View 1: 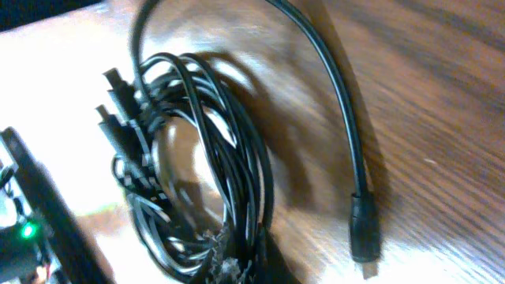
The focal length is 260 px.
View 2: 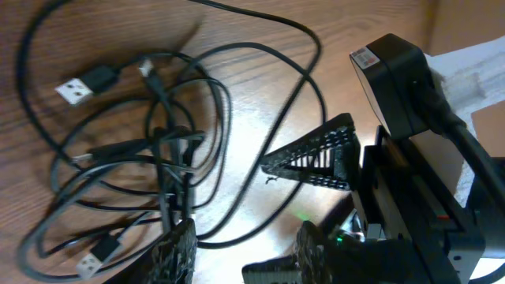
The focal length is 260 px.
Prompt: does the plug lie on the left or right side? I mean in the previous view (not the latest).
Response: Right

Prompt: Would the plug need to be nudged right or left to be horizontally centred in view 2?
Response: Right

